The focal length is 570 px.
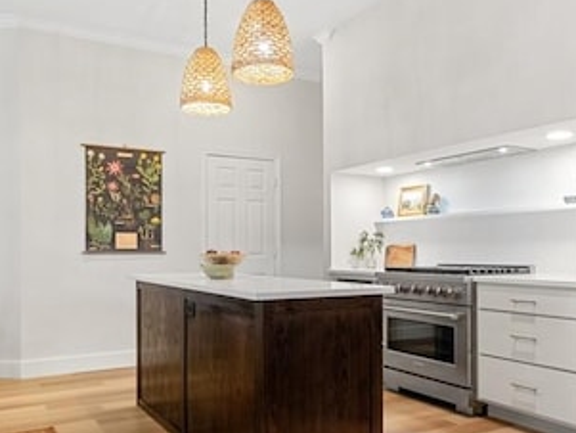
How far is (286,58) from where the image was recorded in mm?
2920

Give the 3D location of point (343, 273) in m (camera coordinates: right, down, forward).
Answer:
(0.45, 0.47, 4.59)

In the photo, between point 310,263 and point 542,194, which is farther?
point 310,263

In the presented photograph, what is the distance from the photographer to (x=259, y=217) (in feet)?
19.8

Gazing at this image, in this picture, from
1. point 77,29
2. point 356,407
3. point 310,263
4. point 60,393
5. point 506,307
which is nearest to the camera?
point 356,407

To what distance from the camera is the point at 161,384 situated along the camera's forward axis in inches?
133

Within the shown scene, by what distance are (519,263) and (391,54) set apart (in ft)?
6.11

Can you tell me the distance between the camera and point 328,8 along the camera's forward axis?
4.79 meters

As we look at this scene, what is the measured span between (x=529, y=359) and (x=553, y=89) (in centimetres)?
151

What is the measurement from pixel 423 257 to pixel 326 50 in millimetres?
2093

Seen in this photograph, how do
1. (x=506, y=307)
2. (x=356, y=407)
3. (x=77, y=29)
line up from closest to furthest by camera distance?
(x=356, y=407) < (x=506, y=307) < (x=77, y=29)

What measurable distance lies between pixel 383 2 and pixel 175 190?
2471 mm

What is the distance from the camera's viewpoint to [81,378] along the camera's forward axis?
15.3 feet

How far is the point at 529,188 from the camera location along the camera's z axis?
394 cm

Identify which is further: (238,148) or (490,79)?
(238,148)

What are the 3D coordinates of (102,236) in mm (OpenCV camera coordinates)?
(-1664, 194, 5148)

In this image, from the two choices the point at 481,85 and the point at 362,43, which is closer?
the point at 481,85

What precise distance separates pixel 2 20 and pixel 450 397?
4529 mm

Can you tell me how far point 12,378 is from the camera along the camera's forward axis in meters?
4.64

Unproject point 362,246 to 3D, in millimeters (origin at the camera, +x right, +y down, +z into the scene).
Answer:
(662, 276, 5083)

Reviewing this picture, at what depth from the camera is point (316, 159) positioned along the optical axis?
21.1 feet

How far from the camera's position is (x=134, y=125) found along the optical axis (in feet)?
17.6

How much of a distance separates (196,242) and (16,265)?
1615mm
